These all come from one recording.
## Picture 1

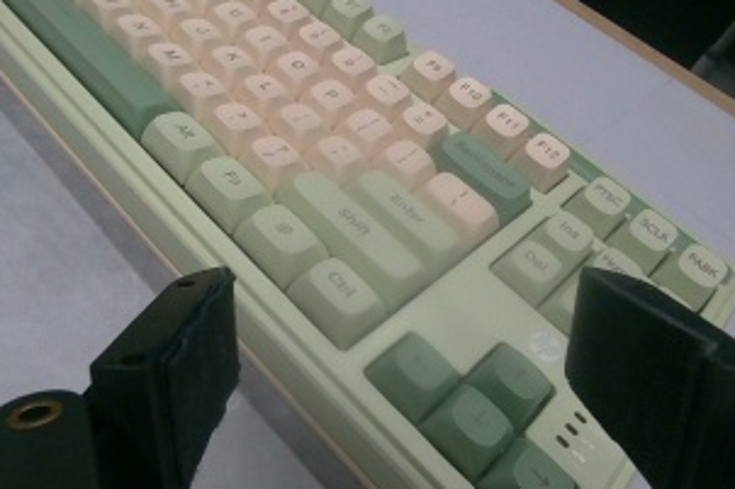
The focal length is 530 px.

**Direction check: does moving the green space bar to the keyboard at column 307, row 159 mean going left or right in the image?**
right

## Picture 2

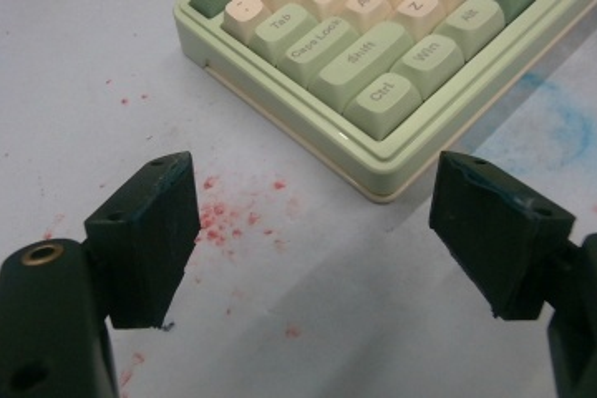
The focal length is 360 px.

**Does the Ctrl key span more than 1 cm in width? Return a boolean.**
true

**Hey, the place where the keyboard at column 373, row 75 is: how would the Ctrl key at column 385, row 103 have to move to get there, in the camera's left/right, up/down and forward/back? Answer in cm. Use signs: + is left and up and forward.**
0.2, 1.3, 1.0

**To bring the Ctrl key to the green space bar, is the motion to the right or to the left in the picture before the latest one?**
left

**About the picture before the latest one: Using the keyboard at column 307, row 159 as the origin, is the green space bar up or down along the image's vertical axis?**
up

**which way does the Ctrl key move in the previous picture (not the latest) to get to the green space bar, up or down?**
up

